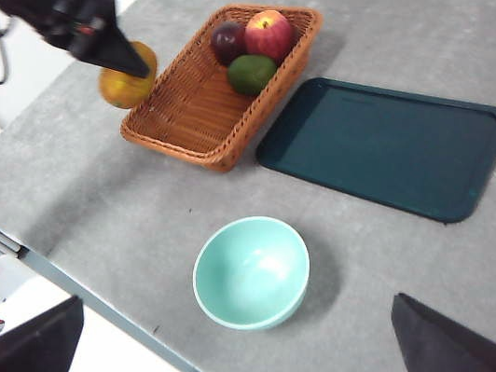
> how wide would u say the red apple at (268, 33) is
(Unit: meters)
0.069 meters
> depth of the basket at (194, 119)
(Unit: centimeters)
63.1 centimeters
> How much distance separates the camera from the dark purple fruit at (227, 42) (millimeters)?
620 millimeters
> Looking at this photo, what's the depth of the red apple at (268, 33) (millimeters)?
582 millimeters
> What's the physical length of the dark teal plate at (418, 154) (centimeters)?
26.5 centimeters
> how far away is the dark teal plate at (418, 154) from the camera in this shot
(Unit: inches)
19.0 inches
